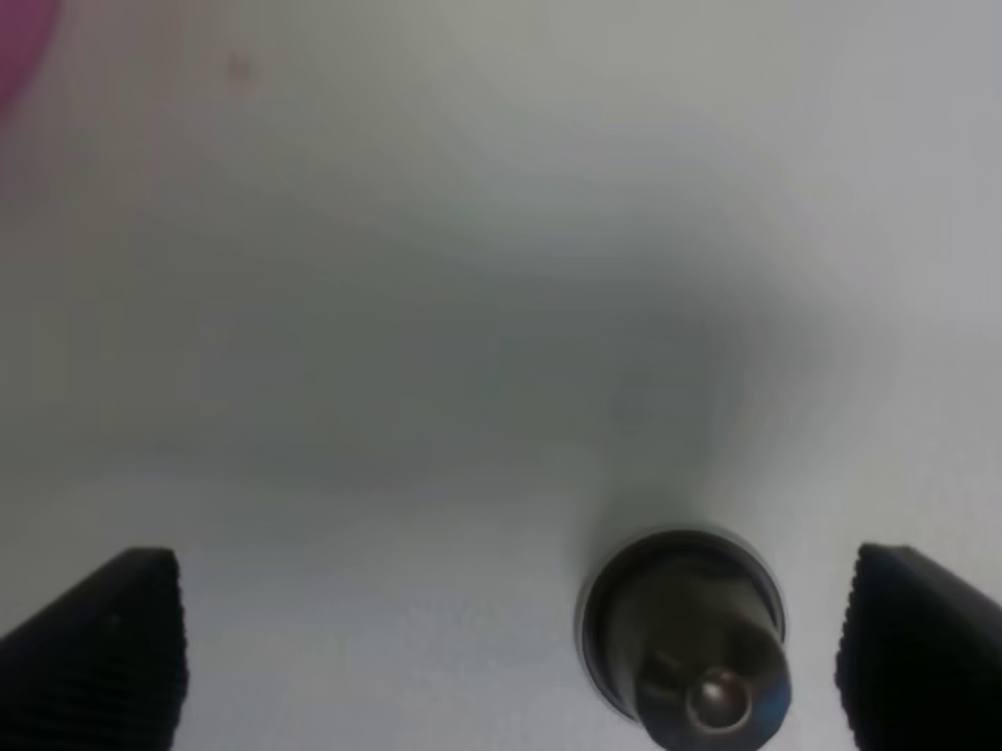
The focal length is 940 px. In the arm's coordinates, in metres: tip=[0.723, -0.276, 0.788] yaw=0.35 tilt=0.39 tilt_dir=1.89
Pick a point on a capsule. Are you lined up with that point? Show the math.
Capsule: at (686, 643)
Where the gripper would land: (520, 552)
Gap right in the image ≈ 0.022 m
Gap up in the image ≈ -0.007 m
Image right, in the arm's axes = (cos(yaw), sin(yaw)) = (cos(0.35), sin(0.35)) = (0.939, 0.343)
Image up, in the arm's axes = (-sin(yaw), cos(yaw)) = (-0.343, 0.939)
Move = gap right × image right + gap up × image up = 0.022 × (0.939, 0.343) + (-0.007) × (-0.343, 0.939) = (0.023, 0.001) m
Goal = tip + move = (0.723, -0.276) + (0.023, 0.001) = (0.746, -0.275) m
Length of the move = √(0.023² + 0.001²) = 0.023 m
Lined up (within 0.02 m)? 0.023 ≥ 0.02, so no
